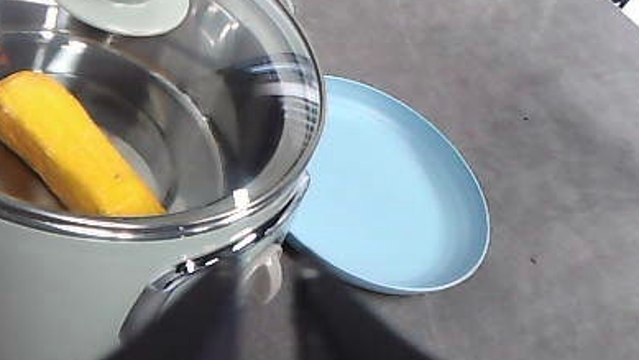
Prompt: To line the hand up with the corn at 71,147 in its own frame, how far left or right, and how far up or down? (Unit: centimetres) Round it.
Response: Left by 10cm, down by 7cm.

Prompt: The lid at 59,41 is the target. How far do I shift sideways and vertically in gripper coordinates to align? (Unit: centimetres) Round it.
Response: Left by 12cm, down by 3cm.

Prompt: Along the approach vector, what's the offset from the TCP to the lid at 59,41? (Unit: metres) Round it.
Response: About 0.29m.

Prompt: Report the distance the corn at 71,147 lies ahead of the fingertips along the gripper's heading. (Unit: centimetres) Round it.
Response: About 23cm.

